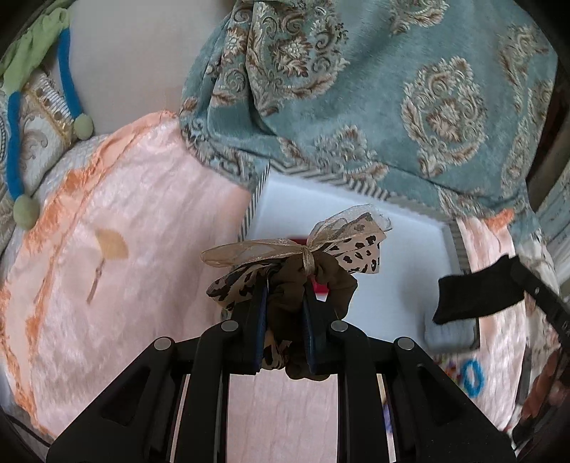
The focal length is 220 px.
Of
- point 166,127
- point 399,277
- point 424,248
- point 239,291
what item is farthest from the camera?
point 166,127

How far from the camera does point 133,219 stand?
0.807ft

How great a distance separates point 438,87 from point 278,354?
0.46m

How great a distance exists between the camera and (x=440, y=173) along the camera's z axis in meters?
0.34

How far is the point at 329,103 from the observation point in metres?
0.31

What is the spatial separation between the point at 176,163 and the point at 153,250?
6.10 inches

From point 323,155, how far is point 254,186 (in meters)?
0.12

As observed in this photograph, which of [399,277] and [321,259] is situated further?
[399,277]

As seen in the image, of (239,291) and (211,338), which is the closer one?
(211,338)

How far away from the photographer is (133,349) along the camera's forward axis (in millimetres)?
147

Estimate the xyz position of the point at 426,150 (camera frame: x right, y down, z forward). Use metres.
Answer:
(0.267, -0.154, 0.321)

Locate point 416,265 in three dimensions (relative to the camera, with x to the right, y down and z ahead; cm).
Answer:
(19.3, 4.7, 27.0)

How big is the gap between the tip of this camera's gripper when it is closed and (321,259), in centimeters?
3.1

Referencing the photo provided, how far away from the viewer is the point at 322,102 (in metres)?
0.31

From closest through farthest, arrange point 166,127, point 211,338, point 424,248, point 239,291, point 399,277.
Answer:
point 211,338 < point 239,291 < point 399,277 < point 424,248 < point 166,127

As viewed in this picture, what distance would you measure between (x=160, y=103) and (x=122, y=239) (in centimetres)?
32.6

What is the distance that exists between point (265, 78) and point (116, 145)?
305 mm

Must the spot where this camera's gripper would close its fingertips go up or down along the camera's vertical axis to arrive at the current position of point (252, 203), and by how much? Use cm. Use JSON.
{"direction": "up", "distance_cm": 6.8}

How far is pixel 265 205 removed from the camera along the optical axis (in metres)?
0.28

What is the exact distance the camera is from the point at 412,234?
30.0cm

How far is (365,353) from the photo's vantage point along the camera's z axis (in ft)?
0.20

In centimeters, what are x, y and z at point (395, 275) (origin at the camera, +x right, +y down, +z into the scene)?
(14.8, 5.5, 25.7)

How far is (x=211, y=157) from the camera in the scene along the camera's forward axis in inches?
12.18

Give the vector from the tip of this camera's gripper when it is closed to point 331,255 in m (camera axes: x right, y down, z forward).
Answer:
(0.030, -0.021, 0.001)

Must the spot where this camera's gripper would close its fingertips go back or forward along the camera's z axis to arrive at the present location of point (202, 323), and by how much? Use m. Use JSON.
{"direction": "forward", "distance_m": 0.059}

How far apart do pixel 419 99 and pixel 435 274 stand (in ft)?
0.96

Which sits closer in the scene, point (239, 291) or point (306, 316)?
point (306, 316)
